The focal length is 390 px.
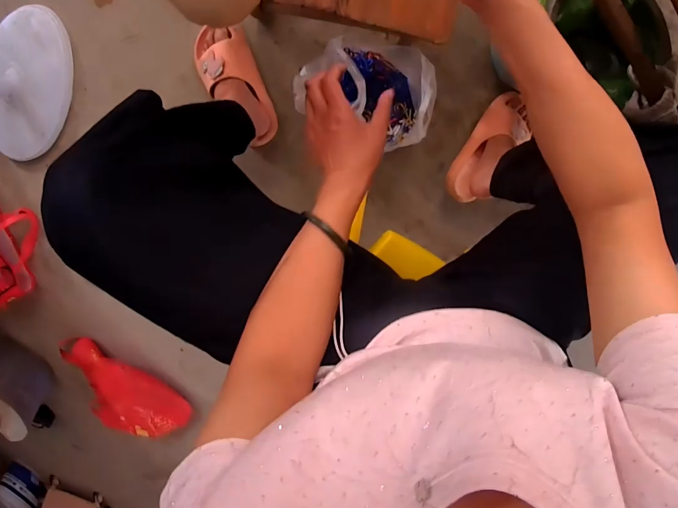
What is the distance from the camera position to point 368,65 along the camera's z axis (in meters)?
0.633

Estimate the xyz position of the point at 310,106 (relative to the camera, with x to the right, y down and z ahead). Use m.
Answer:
(-0.036, -0.166, 0.418)

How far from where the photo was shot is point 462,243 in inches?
31.38

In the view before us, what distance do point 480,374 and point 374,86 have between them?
57.1cm

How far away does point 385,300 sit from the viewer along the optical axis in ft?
1.976

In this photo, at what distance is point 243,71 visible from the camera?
2.046ft

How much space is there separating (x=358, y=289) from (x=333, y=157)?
10.01 inches

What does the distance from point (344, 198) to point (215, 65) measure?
0.401 meters

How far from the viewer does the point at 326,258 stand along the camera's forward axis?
37.8 cm

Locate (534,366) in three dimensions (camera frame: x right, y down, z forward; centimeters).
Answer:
(11.9, 7.5, 21.4)

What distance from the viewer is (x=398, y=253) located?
1.815 ft

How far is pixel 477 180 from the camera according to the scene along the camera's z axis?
0.658 m

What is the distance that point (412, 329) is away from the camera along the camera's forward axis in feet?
1.218

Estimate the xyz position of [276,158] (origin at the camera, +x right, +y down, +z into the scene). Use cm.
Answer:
(-12.9, -19.0, 76.2)

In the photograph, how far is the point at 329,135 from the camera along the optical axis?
1.343ft

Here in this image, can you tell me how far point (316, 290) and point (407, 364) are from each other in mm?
134
